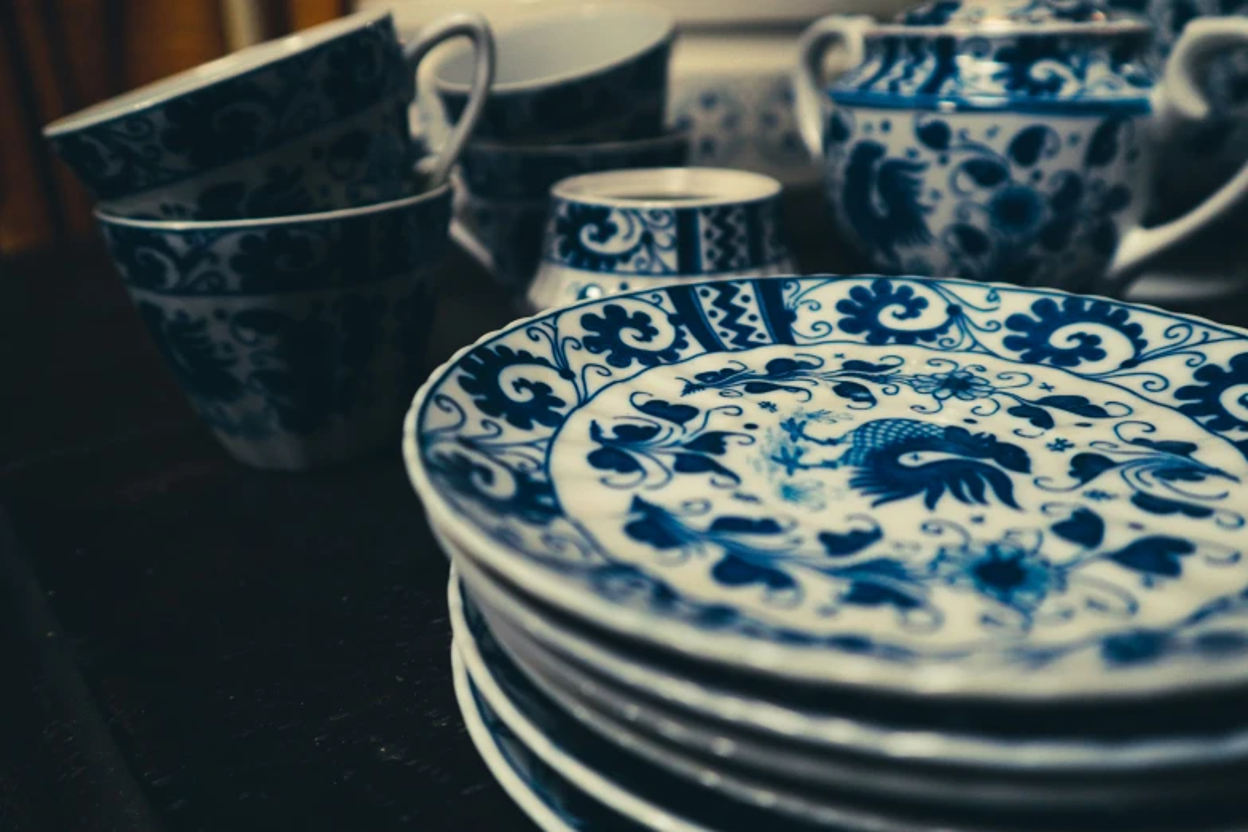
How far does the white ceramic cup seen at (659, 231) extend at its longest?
around 2.6 inches
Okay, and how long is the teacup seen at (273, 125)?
around 4.2 inches
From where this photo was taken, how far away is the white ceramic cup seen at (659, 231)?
around 12.3 inches
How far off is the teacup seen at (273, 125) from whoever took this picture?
around 11.1 inches
